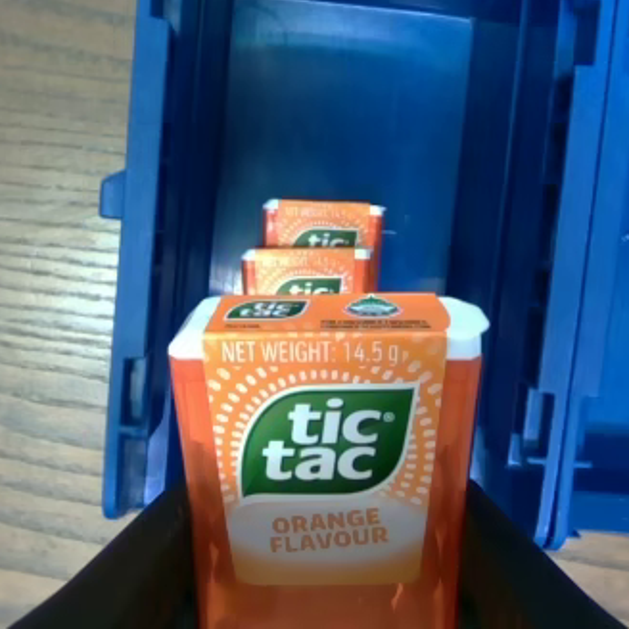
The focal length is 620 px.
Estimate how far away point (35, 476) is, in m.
0.214
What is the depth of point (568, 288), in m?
0.130
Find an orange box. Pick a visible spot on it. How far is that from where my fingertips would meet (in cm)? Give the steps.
Where the fingertips would meet: pixel (316, 515), depth: about 9.6 cm
Orange box: pixel (325, 380), depth: about 7.3 cm
Ahead = object depth - fingertip depth = 7.3 - 9.6 = -2.3 cm
Right of the fingertips: about 0.1 cm
Down from the fingertips: about -2.5 cm
Straight-line distance = sqrt(ahead^2 + right^2 + down^2) = sqrt((-2.3)^2 + 0.1^2 + (-2.5)^2) = 3.4 cm
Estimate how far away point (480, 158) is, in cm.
18.6
